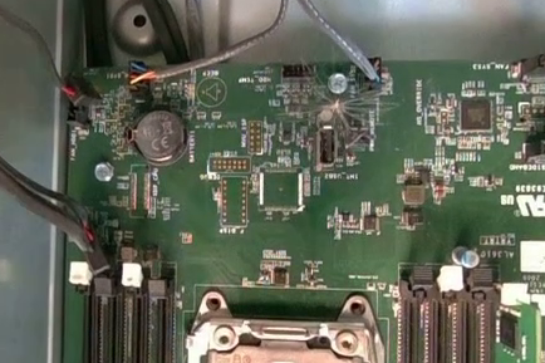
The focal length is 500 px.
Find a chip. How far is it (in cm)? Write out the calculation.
Pixel: (476, 109)
Endpoints: (476, 98), (476, 130)
Size in pixels = 130 − 98 = 32 px
Actual size ≈ 1.2 cm
Depth = focal length × actual size / size in pixels = 500 × 1.2 / 32 = 18.8 cm
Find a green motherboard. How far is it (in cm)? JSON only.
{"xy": [286, 189], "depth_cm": 18.8}
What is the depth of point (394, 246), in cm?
18.5
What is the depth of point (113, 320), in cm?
19.3
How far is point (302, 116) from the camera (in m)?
0.187
